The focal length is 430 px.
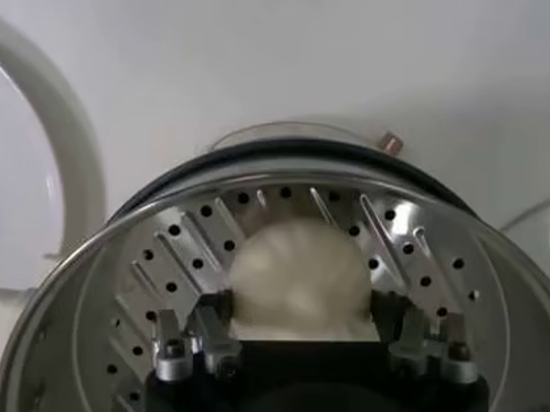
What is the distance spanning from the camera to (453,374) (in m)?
0.149

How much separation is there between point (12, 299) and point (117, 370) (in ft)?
0.308

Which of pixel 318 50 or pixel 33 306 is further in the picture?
pixel 318 50

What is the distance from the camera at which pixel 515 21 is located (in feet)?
1.170

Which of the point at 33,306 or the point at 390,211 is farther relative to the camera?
the point at 390,211

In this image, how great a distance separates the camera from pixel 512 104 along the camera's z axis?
14.81 inches

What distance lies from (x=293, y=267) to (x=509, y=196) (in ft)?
0.911

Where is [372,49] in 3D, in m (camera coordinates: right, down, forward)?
(0.083, -0.134, 0.363)

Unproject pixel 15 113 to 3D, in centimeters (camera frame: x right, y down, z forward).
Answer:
(-21.9, -7.8, 36.1)

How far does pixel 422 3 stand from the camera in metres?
0.353

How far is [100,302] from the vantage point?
26.9 cm

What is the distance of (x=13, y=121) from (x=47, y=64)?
2.21 inches

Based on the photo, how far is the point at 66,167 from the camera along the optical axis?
39.4 cm

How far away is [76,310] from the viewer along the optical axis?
264mm

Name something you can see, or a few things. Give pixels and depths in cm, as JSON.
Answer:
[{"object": "baozi", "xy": [298, 272], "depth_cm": 22.6}, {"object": "perforated floor", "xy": [152, 264], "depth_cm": 26.4}]

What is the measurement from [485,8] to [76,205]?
40.2 centimetres

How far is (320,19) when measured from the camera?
1.167ft

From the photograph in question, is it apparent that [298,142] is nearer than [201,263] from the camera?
Yes
